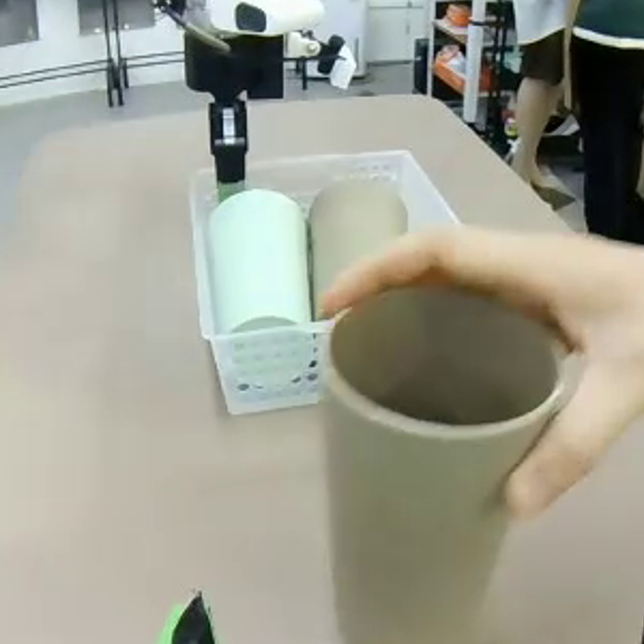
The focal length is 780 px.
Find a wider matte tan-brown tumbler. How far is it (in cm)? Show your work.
Location: (443, 376)
Edges: (327, 451), (508, 519)
Span in pixels = sqrt((508 - 327)**2 + (519 - 451)**2) = 193 px
Actual span ~ 7.3 cm
Distance = focal length * actual span / span in pixels = 780 * 7.3 / 193 = 29.5 cm
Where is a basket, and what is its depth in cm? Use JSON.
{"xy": [271, 370], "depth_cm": 51.7}
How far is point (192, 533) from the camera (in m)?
0.45
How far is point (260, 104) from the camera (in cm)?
108.2
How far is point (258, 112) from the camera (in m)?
1.05
